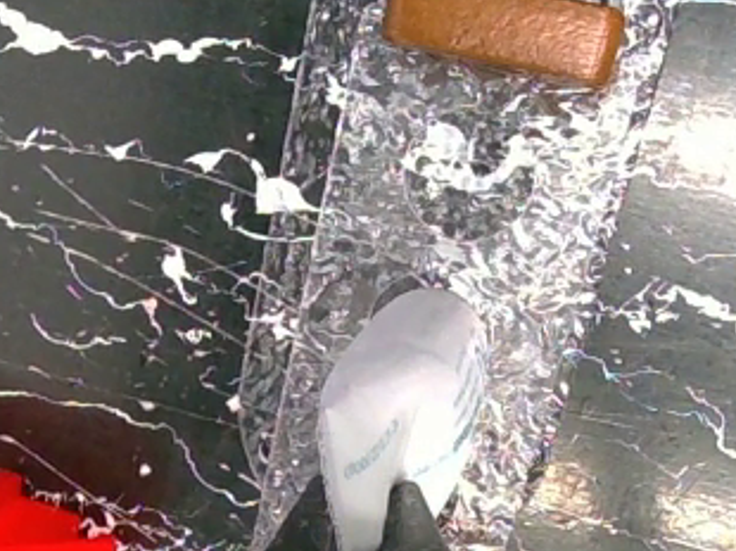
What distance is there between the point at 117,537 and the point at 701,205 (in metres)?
0.258

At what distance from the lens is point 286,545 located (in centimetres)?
10.6

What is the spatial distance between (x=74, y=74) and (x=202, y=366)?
0.117m

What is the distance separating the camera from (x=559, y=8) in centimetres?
23.3

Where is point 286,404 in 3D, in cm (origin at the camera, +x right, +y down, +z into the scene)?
(-3.1, 4.9, 34.6)

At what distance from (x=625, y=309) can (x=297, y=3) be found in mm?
154

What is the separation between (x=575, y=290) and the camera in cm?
32.1

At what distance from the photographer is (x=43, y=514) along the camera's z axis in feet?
1.199

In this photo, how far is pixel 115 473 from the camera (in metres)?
0.367

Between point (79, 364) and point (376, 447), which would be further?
point (79, 364)

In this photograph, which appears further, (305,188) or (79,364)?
(79,364)

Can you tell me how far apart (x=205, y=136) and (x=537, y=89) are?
119mm

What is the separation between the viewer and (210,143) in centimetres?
34.2

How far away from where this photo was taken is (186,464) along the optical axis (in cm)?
36.0

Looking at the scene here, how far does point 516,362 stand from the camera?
0.328 meters

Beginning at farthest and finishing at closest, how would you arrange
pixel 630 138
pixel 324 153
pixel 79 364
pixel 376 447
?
pixel 79 364
pixel 324 153
pixel 630 138
pixel 376 447

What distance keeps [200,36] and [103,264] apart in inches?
3.63

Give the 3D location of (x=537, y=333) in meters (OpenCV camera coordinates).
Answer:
(0.060, 0.021, 0.325)

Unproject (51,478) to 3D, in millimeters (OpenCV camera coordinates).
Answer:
(-130, 83, 373)

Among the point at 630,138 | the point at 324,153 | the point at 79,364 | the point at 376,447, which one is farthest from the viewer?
the point at 79,364

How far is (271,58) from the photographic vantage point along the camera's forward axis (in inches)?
13.13

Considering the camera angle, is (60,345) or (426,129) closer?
(426,129)

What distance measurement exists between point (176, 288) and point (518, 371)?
0.430 ft
